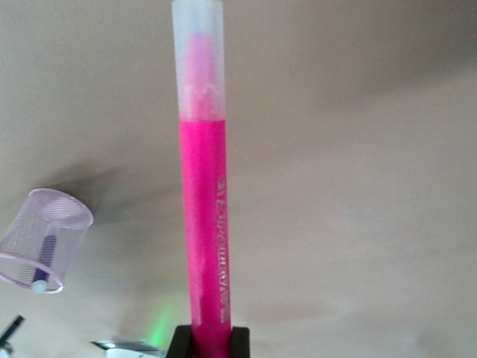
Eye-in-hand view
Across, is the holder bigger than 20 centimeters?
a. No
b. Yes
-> a
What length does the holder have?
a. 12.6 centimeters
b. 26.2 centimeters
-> a
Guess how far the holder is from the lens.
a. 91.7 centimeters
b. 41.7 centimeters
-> b
